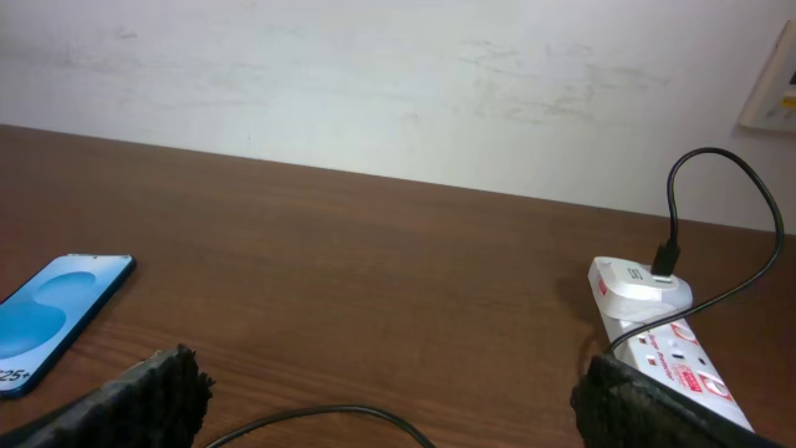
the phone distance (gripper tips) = 37 cm.
